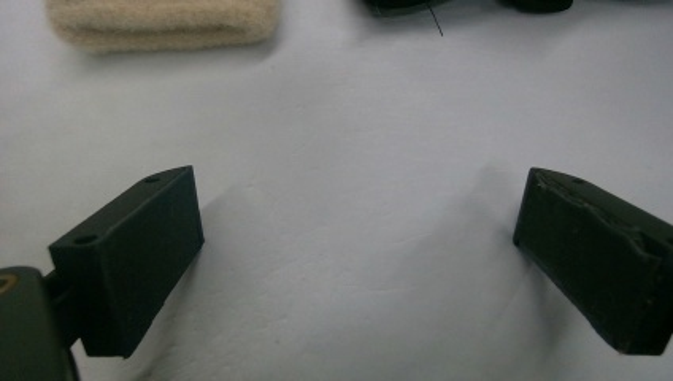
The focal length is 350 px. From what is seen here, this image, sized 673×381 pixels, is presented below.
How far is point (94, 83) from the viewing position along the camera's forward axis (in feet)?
0.390

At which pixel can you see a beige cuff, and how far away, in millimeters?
(161, 24), 112 millimeters

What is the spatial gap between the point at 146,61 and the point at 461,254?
0.125 meters

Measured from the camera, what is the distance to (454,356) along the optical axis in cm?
8.6

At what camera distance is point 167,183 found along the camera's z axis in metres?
0.076

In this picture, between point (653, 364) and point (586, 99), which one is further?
point (586, 99)

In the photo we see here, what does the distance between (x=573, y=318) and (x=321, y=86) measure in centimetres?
10.3

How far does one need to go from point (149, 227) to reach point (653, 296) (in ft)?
0.294

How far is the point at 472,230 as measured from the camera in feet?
0.329

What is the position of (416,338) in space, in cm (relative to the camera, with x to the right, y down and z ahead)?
(2.0, 3.8, 8.7)

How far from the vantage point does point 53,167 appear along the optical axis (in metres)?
0.105

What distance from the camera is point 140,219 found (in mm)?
66

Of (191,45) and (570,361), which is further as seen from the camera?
(191,45)

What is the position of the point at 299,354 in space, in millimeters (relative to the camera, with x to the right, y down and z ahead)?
(-9, 41, 85)

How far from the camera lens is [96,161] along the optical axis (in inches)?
4.19

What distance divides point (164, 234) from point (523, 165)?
10.5 centimetres

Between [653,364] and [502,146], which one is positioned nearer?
[653,364]

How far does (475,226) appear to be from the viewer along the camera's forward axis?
101 millimetres
